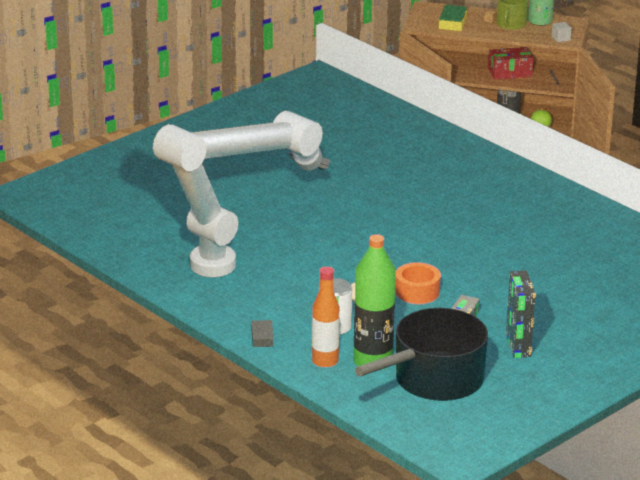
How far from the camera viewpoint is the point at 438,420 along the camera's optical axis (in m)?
4.914

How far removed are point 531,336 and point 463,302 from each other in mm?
221

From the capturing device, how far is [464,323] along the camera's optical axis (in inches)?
200.30

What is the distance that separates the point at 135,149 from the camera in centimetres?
595.7

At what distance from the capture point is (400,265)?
547.0 centimetres

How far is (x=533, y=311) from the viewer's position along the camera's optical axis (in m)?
5.072

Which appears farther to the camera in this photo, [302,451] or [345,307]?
[302,451]

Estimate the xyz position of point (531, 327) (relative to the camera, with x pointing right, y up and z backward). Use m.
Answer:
(0.467, -0.193, -5.093)

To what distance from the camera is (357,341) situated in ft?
16.606

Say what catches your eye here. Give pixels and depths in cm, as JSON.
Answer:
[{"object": "box", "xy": [520, 314], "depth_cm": 507.2}, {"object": "bottle", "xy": [374, 304], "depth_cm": 499.1}]

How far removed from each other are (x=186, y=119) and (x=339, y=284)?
3.587ft

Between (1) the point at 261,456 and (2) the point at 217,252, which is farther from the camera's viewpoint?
(1) the point at 261,456

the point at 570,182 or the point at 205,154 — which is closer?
the point at 205,154

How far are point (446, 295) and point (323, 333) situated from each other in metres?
0.430

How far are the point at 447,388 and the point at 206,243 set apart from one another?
755 millimetres

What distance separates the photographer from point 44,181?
580.2 centimetres

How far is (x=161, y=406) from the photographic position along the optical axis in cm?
653.2

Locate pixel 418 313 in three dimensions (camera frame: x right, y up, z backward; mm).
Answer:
(217, -162, -5080)
